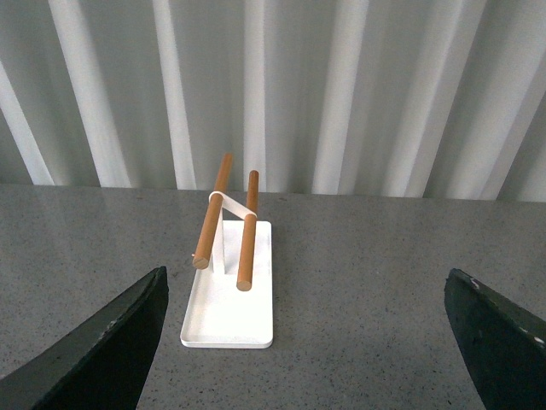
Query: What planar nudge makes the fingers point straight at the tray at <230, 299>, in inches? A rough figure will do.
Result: left: 3 inches / down: 10 inches
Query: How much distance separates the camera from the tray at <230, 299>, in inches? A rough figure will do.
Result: 18 inches
